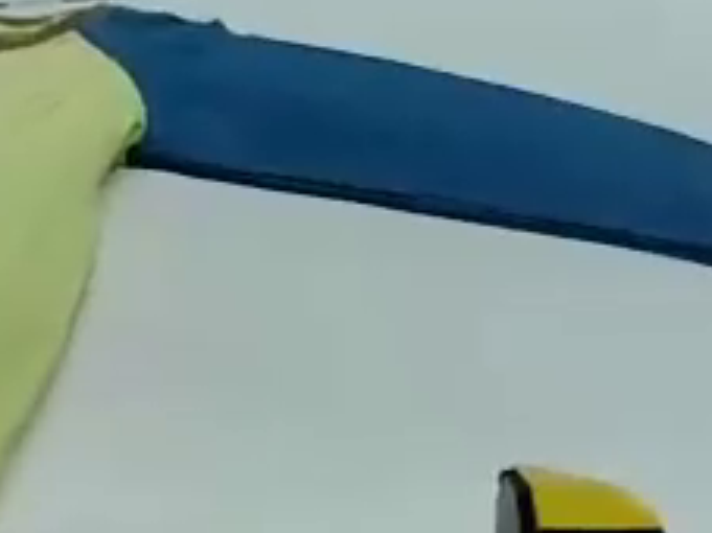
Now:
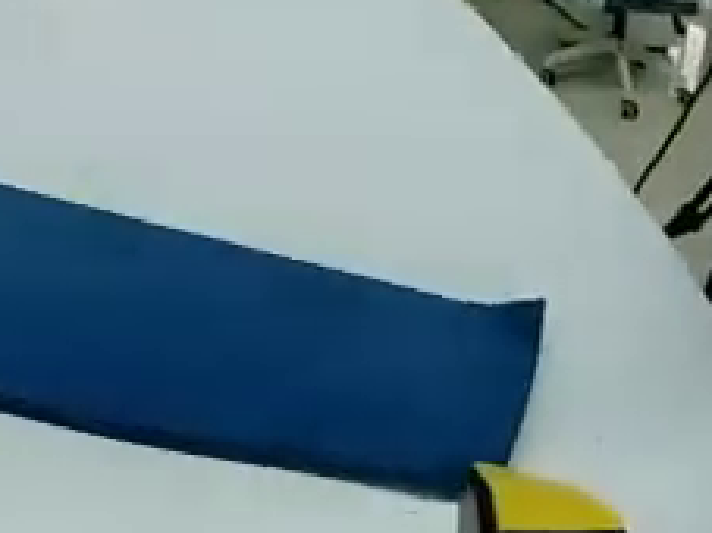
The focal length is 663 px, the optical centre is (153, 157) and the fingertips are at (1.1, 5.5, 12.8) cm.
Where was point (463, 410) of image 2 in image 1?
out of view
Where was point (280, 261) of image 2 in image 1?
[574, 107]
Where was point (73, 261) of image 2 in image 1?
[406, 101]
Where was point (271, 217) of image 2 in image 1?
[550, 85]
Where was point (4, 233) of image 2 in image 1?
[331, 79]
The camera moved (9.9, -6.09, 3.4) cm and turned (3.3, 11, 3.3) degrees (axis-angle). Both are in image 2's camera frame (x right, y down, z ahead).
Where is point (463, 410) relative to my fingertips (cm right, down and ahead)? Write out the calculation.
Match in image 1: out of view, so can't triangulate
Depth ≈ 19.0 cm
Right of the camera ≈ 10.2 cm
Down from the camera ≈ 8.3 cm
Offset = (right, down, depth) - fingertips = (10.2, 8.3, 19.0) - (1.1, 5.5, 12.8) = (9.1, 2.8, 6.2) cm
Between the fingers? no
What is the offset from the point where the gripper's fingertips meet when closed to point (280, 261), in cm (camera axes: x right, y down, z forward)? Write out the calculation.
Match in image 1: (574, 107)
Lens distortion: too large to triangulate
Depth ≈ 27.4 cm
Right of the camera ≈ 5.4 cm
Down from the camera ≈ 4.4 cm
Offset = (right, down, depth) - fingertips = (5.4, 4.4, 27.4) - (1.1, 5.5, 12.8) = (4.3, -1.1, 14.6) cm
Between the fingers? no
